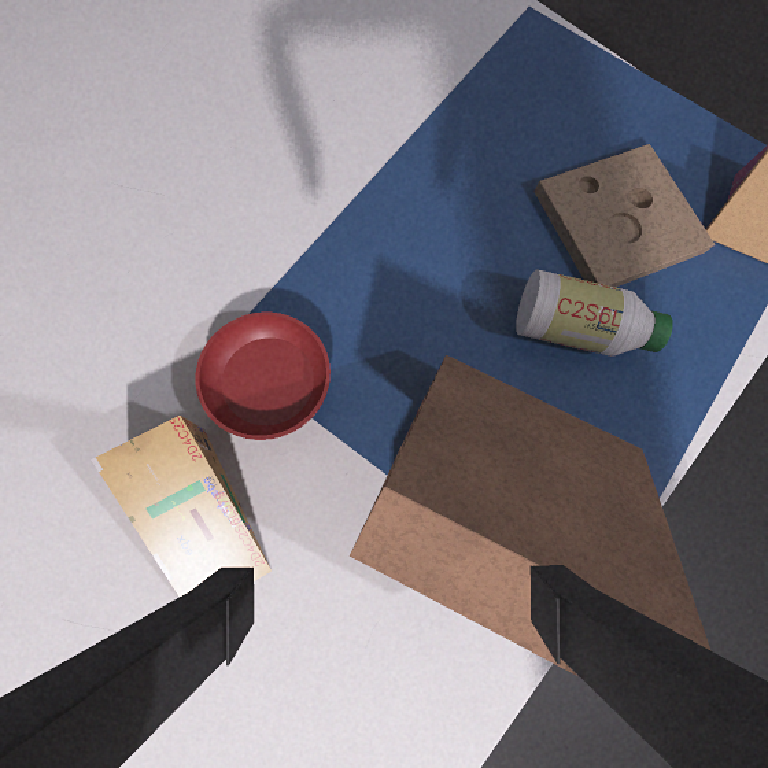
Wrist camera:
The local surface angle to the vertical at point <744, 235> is 34°.
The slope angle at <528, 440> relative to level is 45°.
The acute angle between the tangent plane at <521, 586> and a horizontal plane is 45°.
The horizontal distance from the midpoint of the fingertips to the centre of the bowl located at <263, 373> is 15 cm.
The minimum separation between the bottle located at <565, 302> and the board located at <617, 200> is 1 cm.
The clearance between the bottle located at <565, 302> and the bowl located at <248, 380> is 15 cm.
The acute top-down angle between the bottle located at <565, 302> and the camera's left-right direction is 13°.
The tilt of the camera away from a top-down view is 16°.
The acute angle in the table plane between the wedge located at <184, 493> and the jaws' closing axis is 61°.
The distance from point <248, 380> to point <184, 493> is 9 cm.
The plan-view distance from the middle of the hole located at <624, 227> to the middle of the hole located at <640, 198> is 4 cm.
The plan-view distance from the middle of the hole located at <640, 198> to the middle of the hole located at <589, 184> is 5 cm.
